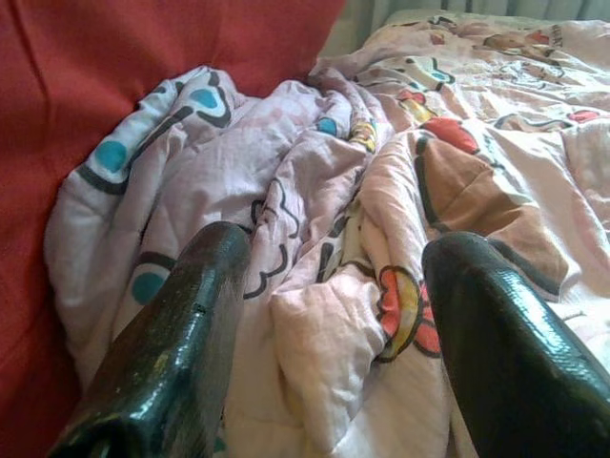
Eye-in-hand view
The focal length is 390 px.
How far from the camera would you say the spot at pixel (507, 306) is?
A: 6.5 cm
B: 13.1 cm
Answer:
A
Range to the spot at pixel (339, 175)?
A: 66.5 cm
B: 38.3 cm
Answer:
B
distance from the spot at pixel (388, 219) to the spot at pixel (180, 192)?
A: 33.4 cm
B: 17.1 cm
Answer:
B
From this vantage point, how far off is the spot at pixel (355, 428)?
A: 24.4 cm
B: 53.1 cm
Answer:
A
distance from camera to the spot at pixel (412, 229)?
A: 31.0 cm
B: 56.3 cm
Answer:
A
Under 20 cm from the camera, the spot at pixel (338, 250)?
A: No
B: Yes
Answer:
A
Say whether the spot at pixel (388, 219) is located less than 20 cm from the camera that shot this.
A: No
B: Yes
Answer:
A
